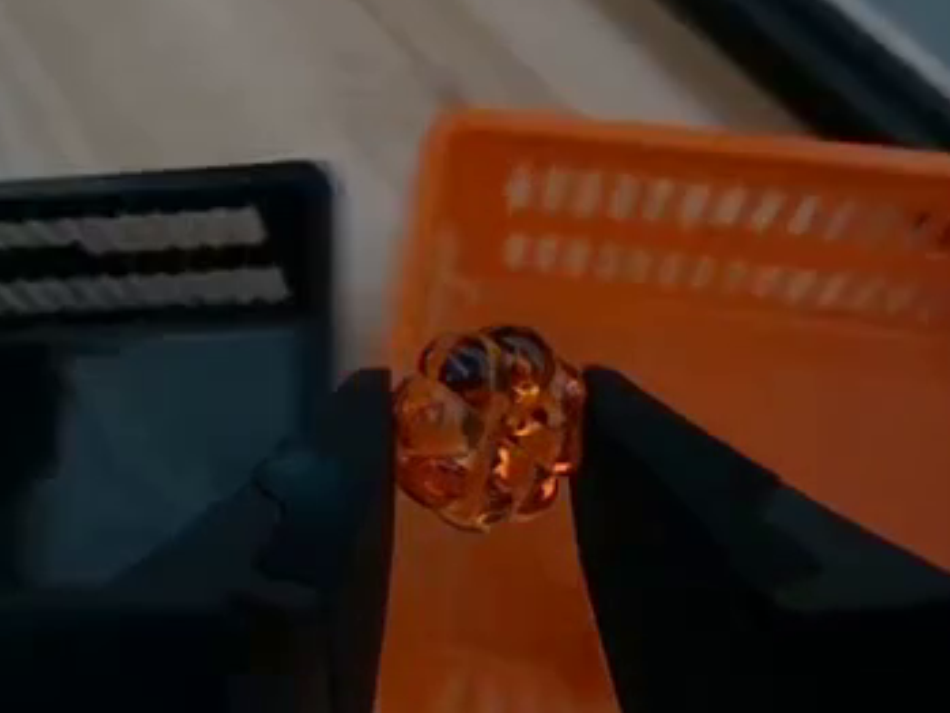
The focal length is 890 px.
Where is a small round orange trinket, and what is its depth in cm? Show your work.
Location: (494, 428)
Edges: (491, 327), (491, 526)
Apparent size = 526 − 327 = 199 px
Physical size ≈ 2.1 cm
Distance = focal length × physical size ÷ apparent size = 890 × 2.1 ÷ 199 = 9.4 cm
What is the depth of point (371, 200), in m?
0.23
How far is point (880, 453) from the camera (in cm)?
19.5
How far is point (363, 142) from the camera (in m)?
0.24
